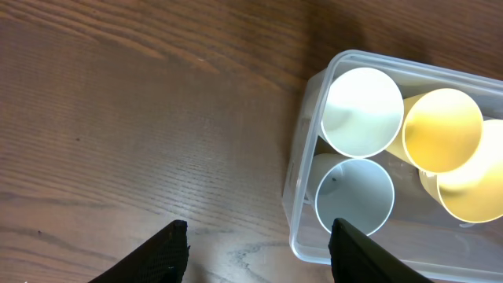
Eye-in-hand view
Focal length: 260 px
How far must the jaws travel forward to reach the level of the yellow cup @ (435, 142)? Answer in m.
about 0.159 m
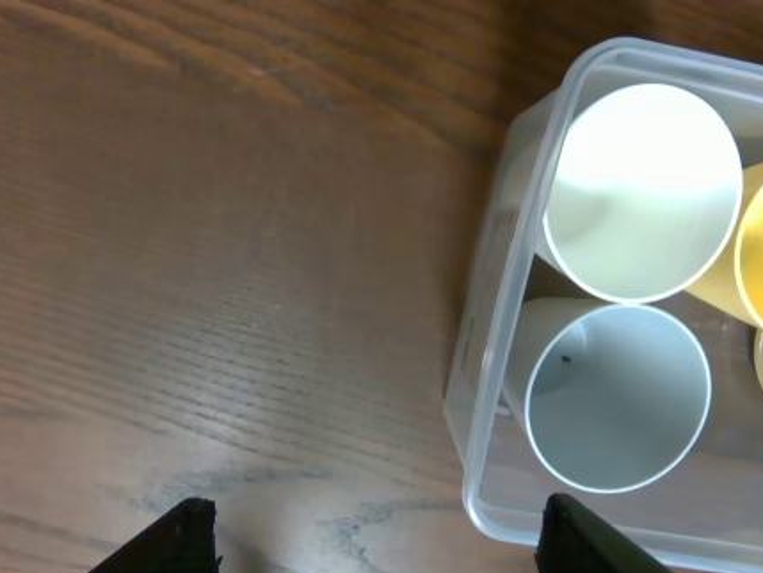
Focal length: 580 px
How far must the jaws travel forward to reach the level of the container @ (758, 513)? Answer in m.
about 0.188 m
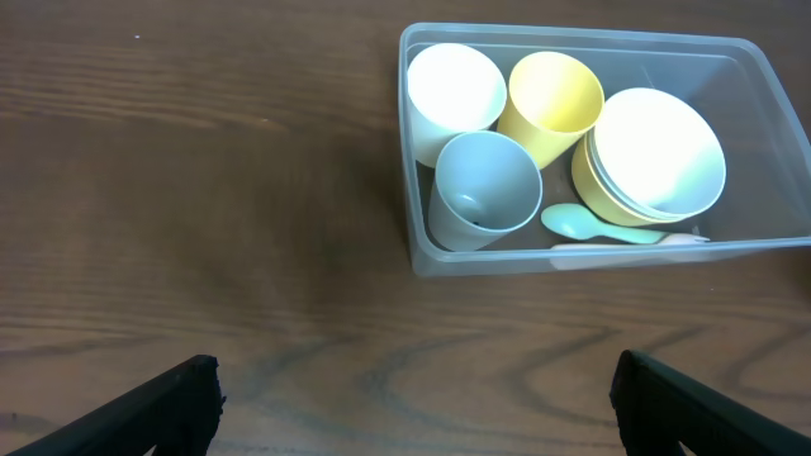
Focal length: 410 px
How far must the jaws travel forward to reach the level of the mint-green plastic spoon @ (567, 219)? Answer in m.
about 0.259 m
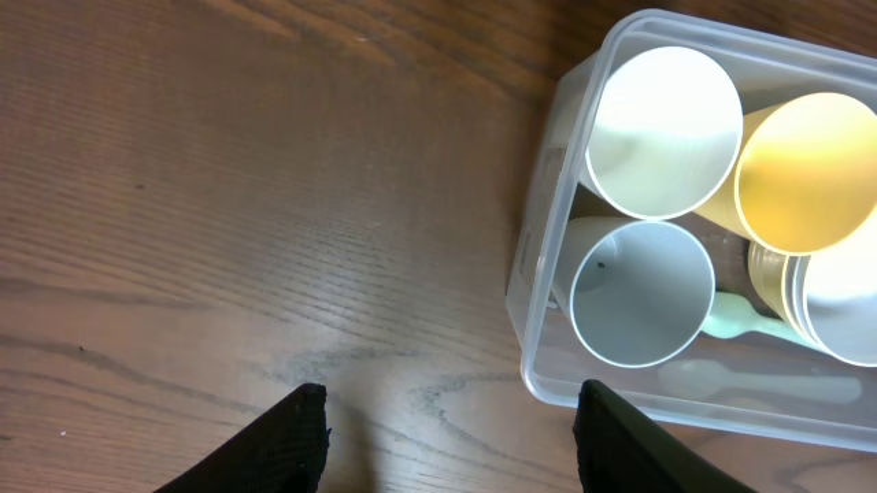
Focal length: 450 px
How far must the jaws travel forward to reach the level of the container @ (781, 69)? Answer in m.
about 0.150 m
